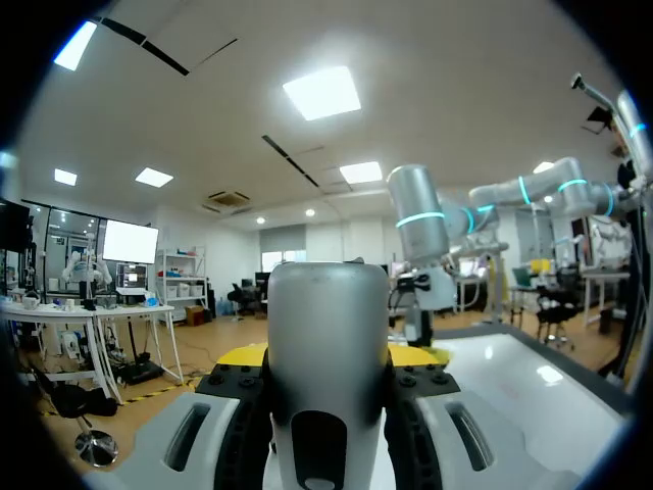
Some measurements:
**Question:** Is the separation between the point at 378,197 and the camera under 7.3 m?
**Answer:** yes

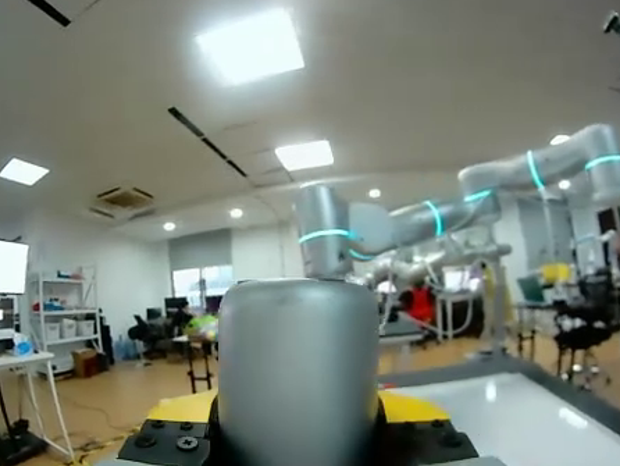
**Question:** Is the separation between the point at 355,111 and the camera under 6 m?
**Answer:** yes

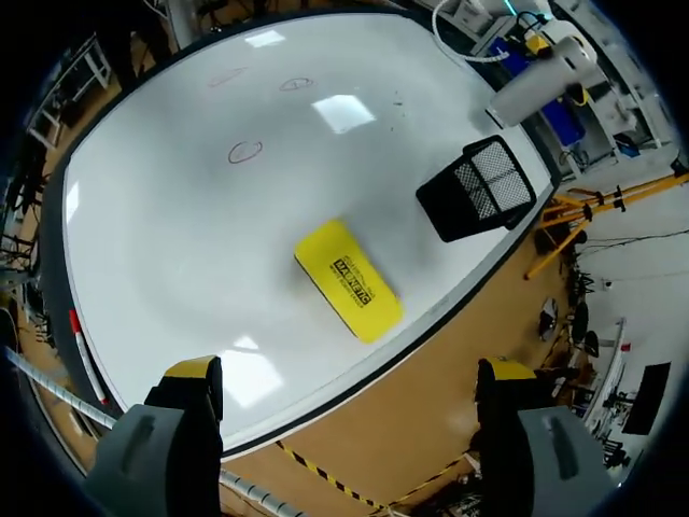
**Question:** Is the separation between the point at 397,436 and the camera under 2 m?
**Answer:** yes

